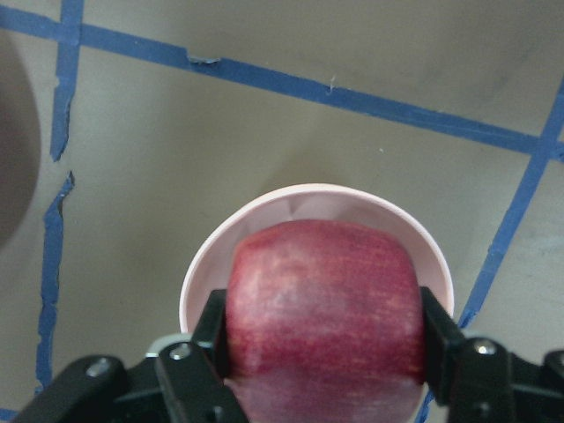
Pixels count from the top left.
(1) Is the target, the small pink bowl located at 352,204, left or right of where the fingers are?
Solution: right
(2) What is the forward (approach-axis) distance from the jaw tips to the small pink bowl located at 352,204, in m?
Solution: 0.059 metres
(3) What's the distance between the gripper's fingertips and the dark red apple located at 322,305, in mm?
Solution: 35 millimetres
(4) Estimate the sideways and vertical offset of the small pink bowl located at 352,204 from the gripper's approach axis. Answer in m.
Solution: 0.020 metres right and 0.030 metres up
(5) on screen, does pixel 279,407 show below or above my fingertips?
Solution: below
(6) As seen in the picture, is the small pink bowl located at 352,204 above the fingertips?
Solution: yes
